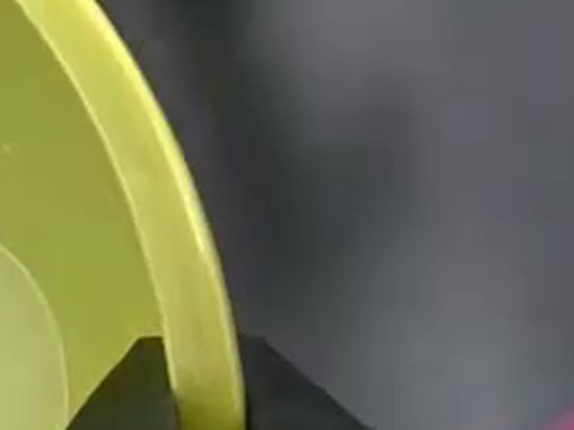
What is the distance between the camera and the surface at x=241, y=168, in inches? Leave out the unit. 16.8
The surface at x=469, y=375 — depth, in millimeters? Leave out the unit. 369
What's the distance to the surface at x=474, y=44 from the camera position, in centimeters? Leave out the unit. 45.4
